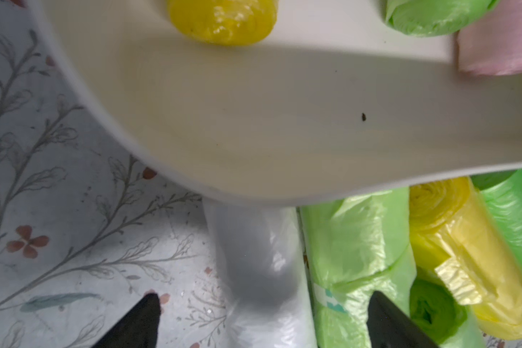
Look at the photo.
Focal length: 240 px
how far forward along the gripper's pointing direction is the glossy white roll at (256, 236) relative to the finger tips
Answer:
roughly 11 mm
Along the gripper's pointing direction, how far is the fingertip plane from the pink roll at (517, 38)?
Answer:
roughly 89 mm
Estimate the left/right move needed to align the gripper with the pink roll at (517, 38).
Answer:
right 143 mm
Work out how much the end effector should move sideways and vertically to point at the glossy white roll at (256, 236).
Answer:
left 2 mm / up 23 mm
Camera frame question: should the TCP go up or down to point at the pink roll at (517, 38)?
Answer:
up
